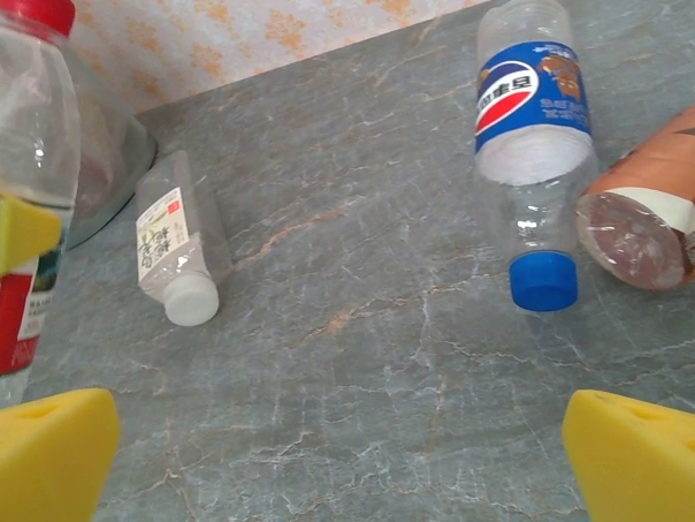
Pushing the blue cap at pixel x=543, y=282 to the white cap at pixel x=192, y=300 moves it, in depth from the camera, farther
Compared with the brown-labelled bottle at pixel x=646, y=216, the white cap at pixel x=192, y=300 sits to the left in the photo.
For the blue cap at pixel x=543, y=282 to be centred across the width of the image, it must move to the left.
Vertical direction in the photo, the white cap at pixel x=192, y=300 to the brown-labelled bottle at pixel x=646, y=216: up.
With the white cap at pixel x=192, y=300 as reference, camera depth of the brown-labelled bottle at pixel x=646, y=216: closer.
